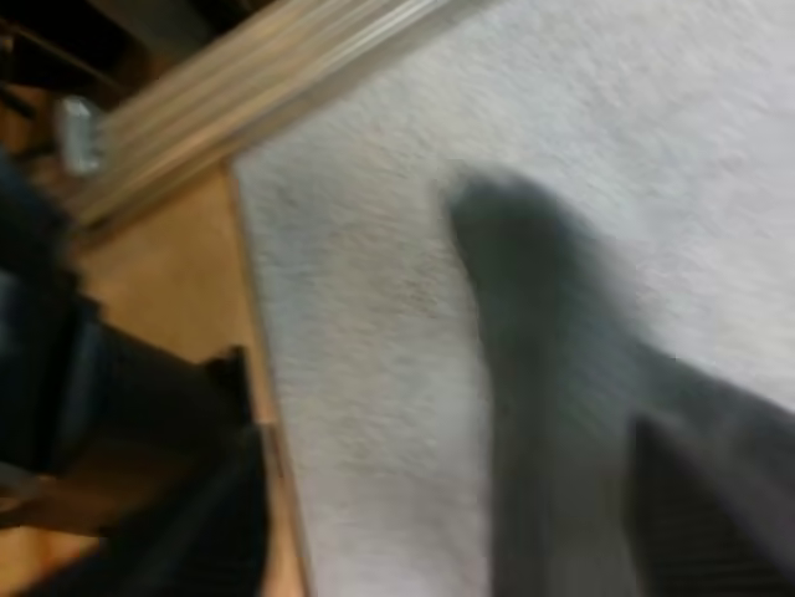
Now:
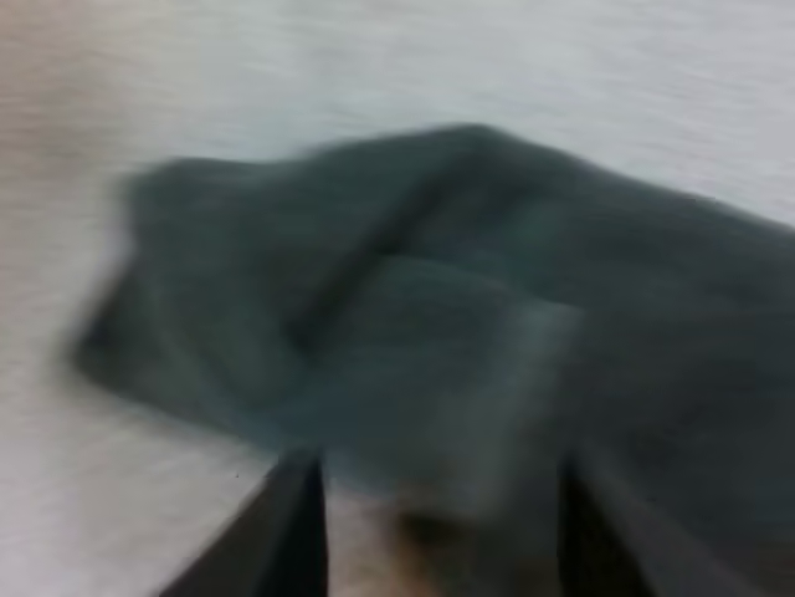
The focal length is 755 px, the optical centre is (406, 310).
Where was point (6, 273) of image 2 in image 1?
[419, 437]
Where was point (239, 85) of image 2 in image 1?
[621, 268]
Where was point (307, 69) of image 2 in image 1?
[689, 249]
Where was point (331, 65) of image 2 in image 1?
[714, 244]
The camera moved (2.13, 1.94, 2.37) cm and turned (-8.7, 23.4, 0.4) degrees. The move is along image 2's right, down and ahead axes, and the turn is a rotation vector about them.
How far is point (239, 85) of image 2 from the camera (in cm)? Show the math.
In image 1: (621, 268)
Lens distortion: small
Without the rotation = (621, 268) rotated by (8.7, -23.4, -0.4) degrees = (306, 152)
Parallax in x = 306 − 239 = 67 px
Pixels from centre = 306 − 406 = -100 px
Depth = (focal length × move right − pixels from centre × move ahead) ÷ parallax = (755 × 2.13 − (-100) × 2.37) ÷ 67 = (1608.15 − (-237)) ÷ 67 = 1845.15 ÷ 67 = 27.5 cm
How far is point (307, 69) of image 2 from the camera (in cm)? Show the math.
In image 1: (689, 249)
Lens distortion: small
Without the rotation = (689, 249) rotated by (8.7, -23.4, -0.4) degrees = (370, 137)
Parallax in y = 137 − 69 = 68 px
Pixels from centre = 137 − 310 = -173 px
Depth = (focal length × move down − pixels from centre × move ahead) ÷ parallax = (755 × 1.94 − (-173) × 2.37) ÷ 68 = (1464.7 − (-410.01)) ÷ 68 = 1874.71 ÷ 68 = 27.6 cm
